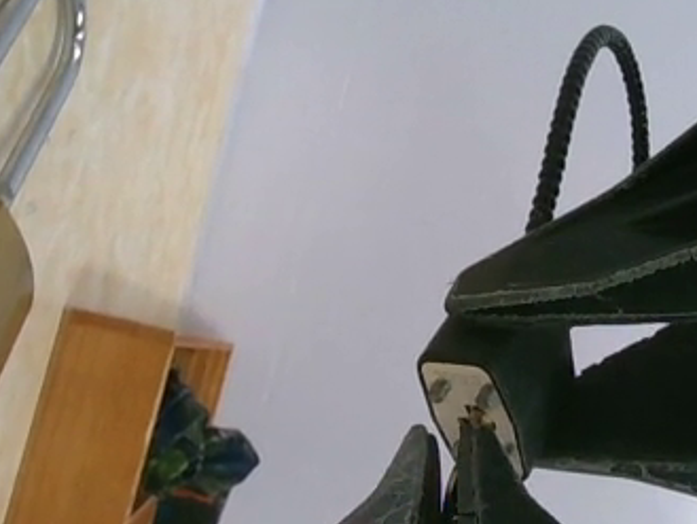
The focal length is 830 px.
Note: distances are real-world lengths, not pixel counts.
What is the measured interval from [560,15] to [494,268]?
59.1 centimetres

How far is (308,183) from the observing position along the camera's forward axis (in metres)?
0.712

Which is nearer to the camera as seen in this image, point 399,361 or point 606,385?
point 606,385

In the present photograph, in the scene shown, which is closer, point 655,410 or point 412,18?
point 655,410

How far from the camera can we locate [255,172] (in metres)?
0.711

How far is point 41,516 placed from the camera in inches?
14.68

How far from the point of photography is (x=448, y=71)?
699 millimetres

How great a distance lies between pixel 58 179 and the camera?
1.109 ft

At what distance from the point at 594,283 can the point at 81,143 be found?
0.264m

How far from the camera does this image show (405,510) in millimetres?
97

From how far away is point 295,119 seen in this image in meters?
0.707

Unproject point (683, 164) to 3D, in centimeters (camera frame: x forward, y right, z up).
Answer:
(16.2, 6.8, 2.0)

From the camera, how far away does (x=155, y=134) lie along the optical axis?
475 mm

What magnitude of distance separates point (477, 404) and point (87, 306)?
0.306m

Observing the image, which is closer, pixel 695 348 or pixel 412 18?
pixel 695 348

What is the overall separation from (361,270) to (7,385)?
40.9cm

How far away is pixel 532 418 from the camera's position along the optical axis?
0.160m

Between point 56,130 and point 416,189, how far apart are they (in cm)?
42.0

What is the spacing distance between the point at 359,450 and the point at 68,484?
39.0cm

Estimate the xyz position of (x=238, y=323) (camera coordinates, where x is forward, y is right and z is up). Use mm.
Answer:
(726, -91, -53)

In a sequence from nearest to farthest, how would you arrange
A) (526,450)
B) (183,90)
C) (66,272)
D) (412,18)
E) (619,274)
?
(619,274) → (526,450) → (66,272) → (183,90) → (412,18)

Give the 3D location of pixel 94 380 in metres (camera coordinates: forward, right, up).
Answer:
(0.381, -0.110, -0.053)

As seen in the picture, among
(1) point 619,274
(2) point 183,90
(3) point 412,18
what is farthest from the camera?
(3) point 412,18
